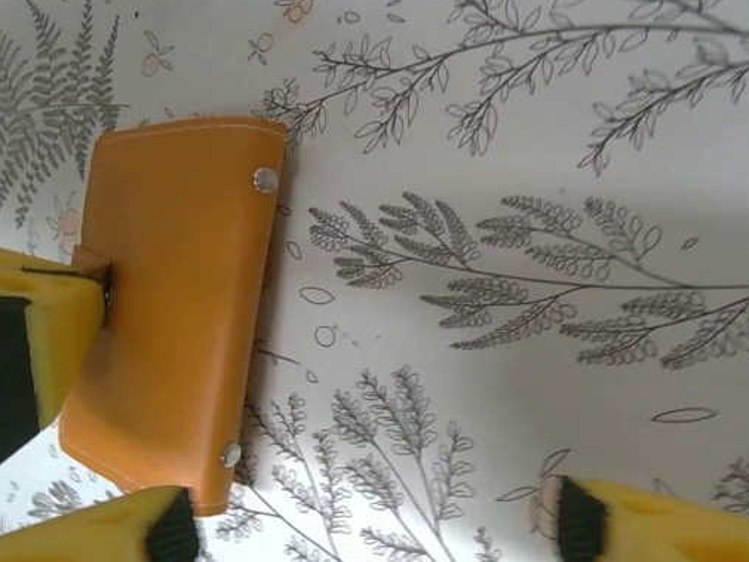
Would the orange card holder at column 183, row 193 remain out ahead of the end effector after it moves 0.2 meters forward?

No.

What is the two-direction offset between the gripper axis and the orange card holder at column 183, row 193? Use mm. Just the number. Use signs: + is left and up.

52, 28

